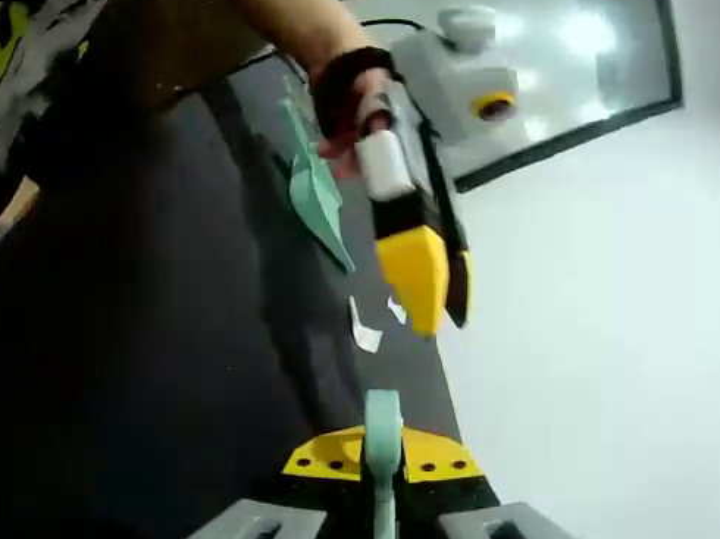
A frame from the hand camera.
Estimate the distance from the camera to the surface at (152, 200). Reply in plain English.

The camera is 146 mm from the surface at (152, 200).

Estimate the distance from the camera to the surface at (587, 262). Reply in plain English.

The camera is 635 mm from the surface at (587, 262).

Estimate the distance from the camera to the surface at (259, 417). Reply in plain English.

The camera is 152 mm from the surface at (259, 417).

